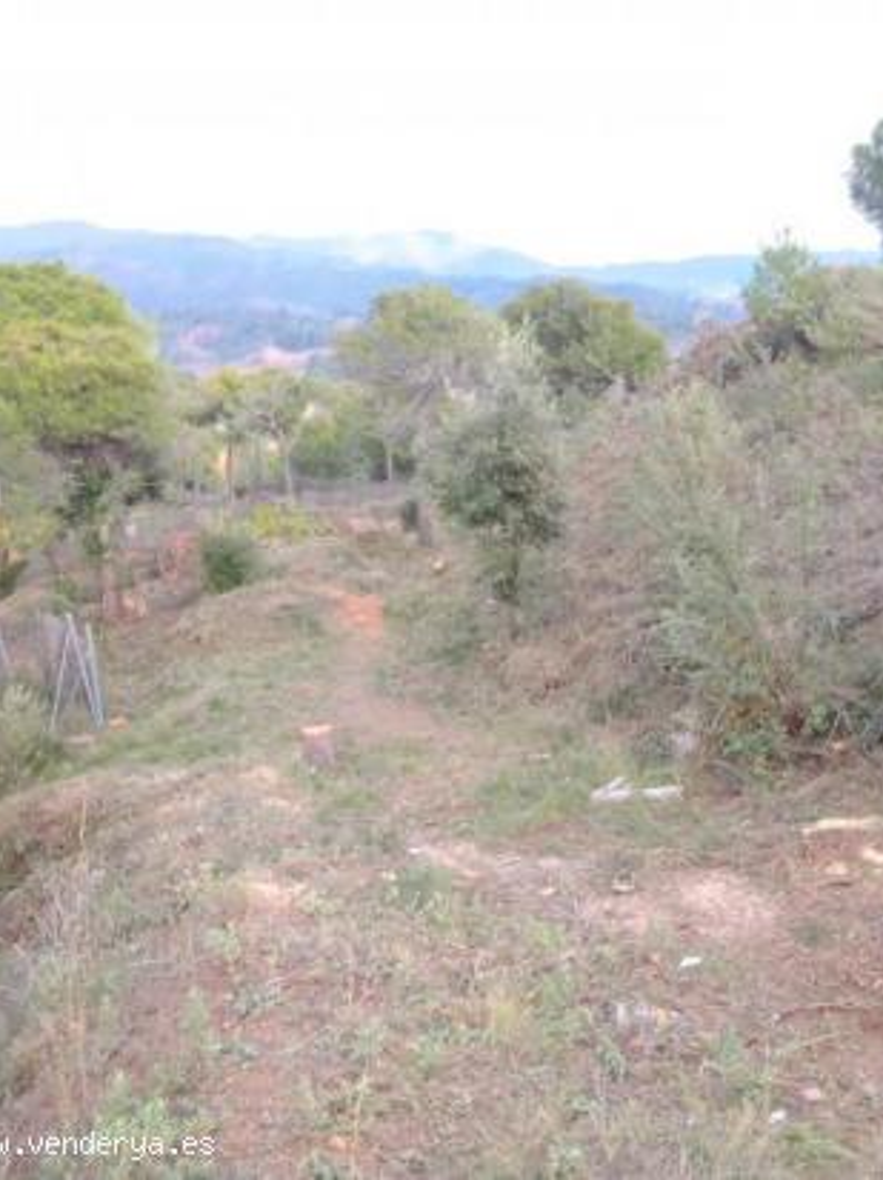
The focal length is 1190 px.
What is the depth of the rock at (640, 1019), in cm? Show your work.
Edges: (610, 1013), (676, 1022)
Physical span ≈ 20.7 cm
Span in pixels = √((676 - 610)² + (1022 - 1013)²) = 67 px
Distance = focal length · physical span / span in pixels = 1190 · 20.7 / 67 = 367.7 cm
